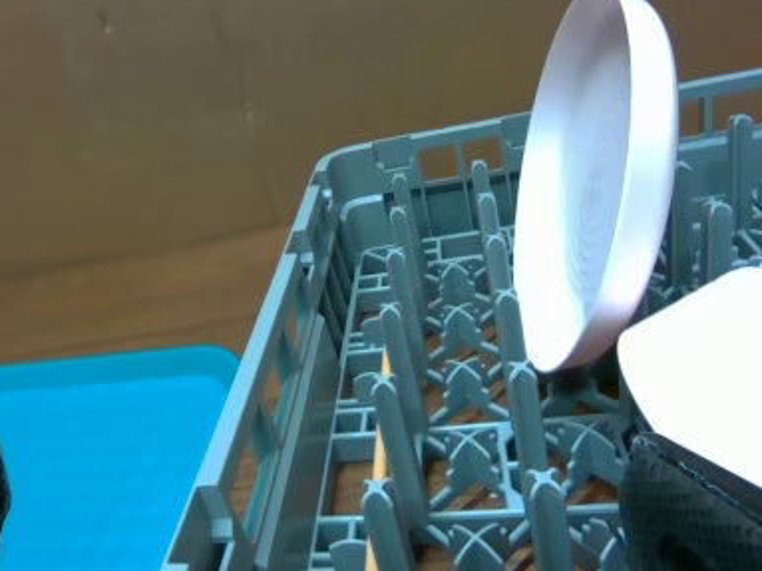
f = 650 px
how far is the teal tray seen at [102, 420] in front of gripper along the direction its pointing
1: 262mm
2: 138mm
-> 1: 262mm
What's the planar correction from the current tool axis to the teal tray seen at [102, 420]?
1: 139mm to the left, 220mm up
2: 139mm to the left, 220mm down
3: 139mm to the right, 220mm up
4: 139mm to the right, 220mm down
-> 2: 139mm to the left, 220mm down
